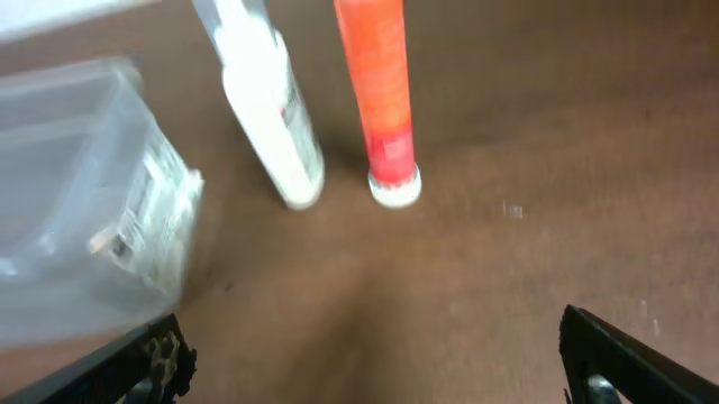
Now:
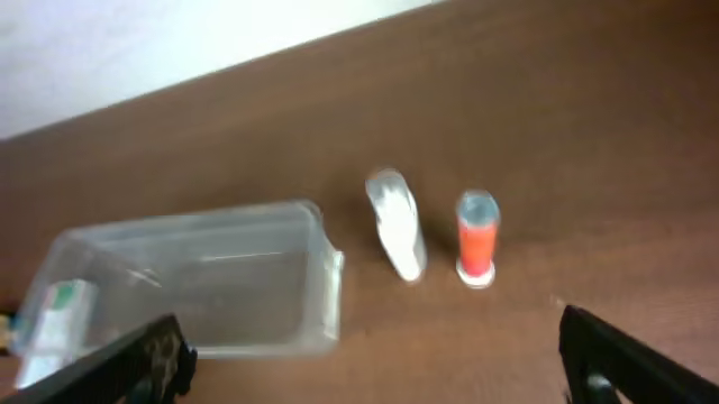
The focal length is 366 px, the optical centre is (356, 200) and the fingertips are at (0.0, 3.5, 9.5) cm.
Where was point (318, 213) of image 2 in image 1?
[140, 83]
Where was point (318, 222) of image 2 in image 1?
[135, 88]
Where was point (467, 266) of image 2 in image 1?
[377, 160]
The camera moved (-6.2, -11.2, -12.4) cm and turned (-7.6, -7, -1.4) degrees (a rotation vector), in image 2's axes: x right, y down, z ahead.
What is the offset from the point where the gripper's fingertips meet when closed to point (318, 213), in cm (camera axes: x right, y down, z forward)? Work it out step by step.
In image 1: (140, 83)
Lens distortion: small
Without the rotation = (140, 83) rotated by (7.6, 7, 1.4) degrees = (191, 31)
Disparity in y = 31 − 213 = -182 px
Pixels from centre = 31 − 200 = -169 px
Depth = (focal length × move down − pixels from centre × move ahead) / disparity = (366 × (-11.2) − (-169) × (-12.4)) / (-182) = (-4099.2 − 2095.6) / (-182) = -6194.8 / (-182) = 34.0 cm
Right of the camera = (x − centre x) × depth / focal length = (318 − 356) × 34.0 / 366 = -3.5 cm
Down from the camera = (y − centre y) × depth / focal length = (213 − 200) × 34.0 / 366 = 1.2 cm
From the fingertips = (right, down, depth) − fingertips = (-3.5, 1.2, 34.0) − (0.0, 3.5, 9.5) = (-3.5, -2.3, 24.5) cm
Would the fingertips close on that exact spot? no
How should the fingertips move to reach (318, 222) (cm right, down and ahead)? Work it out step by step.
In image 1: (135, 88)
Lens distortion: small
Without the rotation = (135, 88) rotated by (7.6, 7, 1.4) degrees = (186, 37)
Disparity in y = 37 − 222 = -185 px
Pixels from centre = 37 − 200 = -163 px
Depth = (focal length × move down − pixels from centre × move ahead) / disparity = (366 × (-11.2) − (-163) × (-12.4)) / (-185) = (-4099.2 − 2021.2) / (-185) = -6120.4 / (-185) = 33.1 cm
Right of the camera = (x − centre x) × depth / focal length = (318 − 356) × 33.1 / 366 = -3.4 cm
Down from the camera = (y − centre y) × depth / focal length = (222 − 200) × 33.1 / 366 = 2.0 cm
From the fingertips = (right, down, depth) − fingertips = (-3.4, 2.0, 33.1) − (0.0, 3.5, 9.5) = (-3.4, -1.5, 23.6) cm
Would the fingertips close on that exact spot? no
